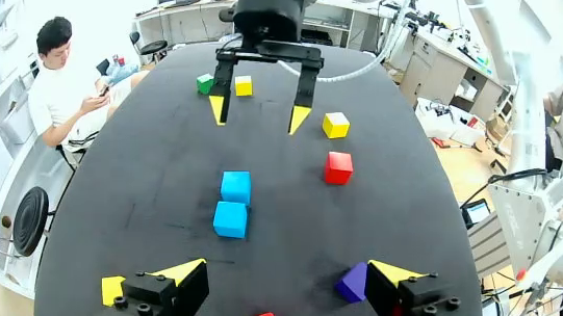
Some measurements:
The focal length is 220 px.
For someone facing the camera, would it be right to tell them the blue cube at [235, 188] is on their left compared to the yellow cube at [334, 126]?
no
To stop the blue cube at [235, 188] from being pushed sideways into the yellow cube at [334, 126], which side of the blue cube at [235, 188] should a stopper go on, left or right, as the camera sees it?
right
